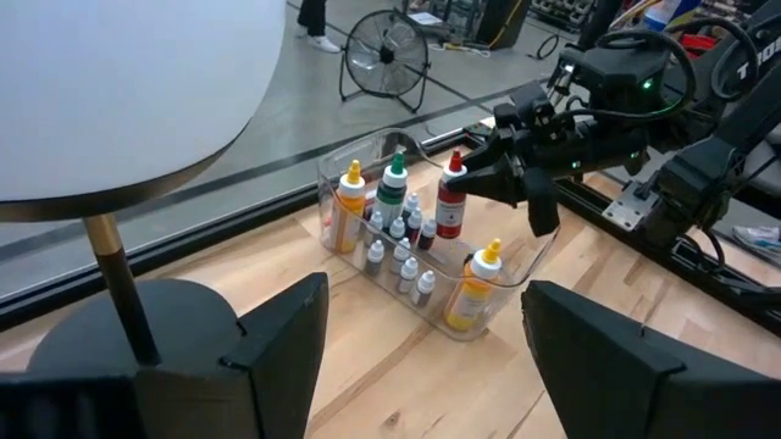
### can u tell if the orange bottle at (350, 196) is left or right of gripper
Left.

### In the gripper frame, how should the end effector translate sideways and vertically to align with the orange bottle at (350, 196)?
Left by 0.059 m; down by 0.066 m.

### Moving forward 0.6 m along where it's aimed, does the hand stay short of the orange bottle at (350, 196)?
No.

